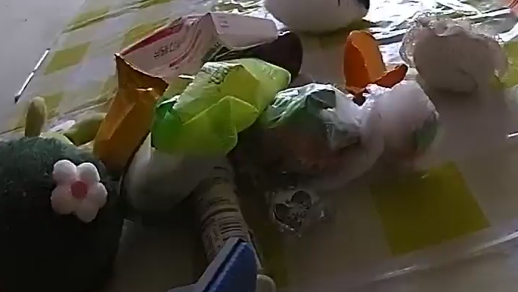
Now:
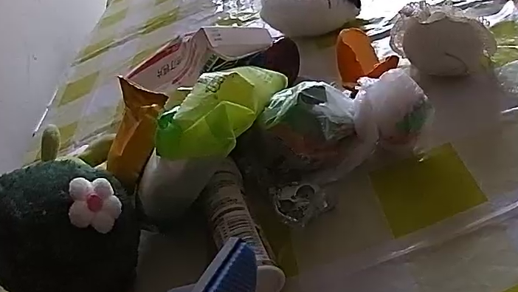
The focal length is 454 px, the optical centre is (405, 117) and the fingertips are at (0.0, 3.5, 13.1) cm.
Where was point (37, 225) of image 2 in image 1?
[16, 207]
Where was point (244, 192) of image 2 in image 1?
[237, 192]
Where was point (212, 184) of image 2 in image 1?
[205, 181]
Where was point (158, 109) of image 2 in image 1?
[155, 95]
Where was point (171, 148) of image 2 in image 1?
[168, 140]
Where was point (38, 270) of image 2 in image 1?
[13, 253]
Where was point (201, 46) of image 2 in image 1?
[205, 32]
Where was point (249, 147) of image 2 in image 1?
[247, 145]
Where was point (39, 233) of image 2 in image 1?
[17, 215]
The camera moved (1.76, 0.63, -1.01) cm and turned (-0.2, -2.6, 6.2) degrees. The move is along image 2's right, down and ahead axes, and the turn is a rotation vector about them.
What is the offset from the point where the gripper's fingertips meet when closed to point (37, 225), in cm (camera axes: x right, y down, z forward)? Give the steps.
Same point in image 1: (16, 207)
Lens distortion: noticeable, but triangulation still works here
Corrected for the turn = (16, 207) rotated by (0.2, 2.6, -6.2) degrees = (62, 241)
Shift in x = 62 − 37 = 25 px
Pixels from centre = 62 − 405 = -343 px
Depth = (focal length × move right − pixels from centre × move ahead) / shift = (454 × 1.76 − (-343) × (-1.01)) / 25 = (799.04 − 346.43) / 25 = 452.61 / 25 = 18.1 cm
Right of the camera ≈ -20.0 cm
Down from the camera ≈ 5.9 cm
Offset = (right, down, depth) − fingertips = (-20.0, 5.9, 18.1) − (0.0, 3.5, 13.1) = (-20.0, 2.4, 5.0) cm
Is that point where the fingertips would close? no
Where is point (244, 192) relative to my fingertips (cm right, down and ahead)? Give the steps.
Same point in image 1: (237, 192)
Lens distortion: noticeable, but triangulation still works here
Corrected for the turn = (237, 192) rotated by (0.2, 2.6, -6.2) degrees = (269, 206)
Shift in x = 269 − 244 = 25 px
Pixels from centre = 269 − 405 = -136 px
Depth = (focal length × move right − pixels from centre × move ahead) / shift = (454 × 1.76 − (-136) × (-1.01)) / 25 = (799.04 − 137.36) / 25 = 661.68 / 25 = 26.5 cm
Right of the camera ≈ -9.9 cm
Down from the camera ≈ 4.6 cm
Offset = (right, down, depth) − fingertips = (-9.9, 4.6, 26.5) − (0.0, 3.5, 13.1) = (-9.9, 1.1, 13.4) cm
Is that point where the fingertips would close? no
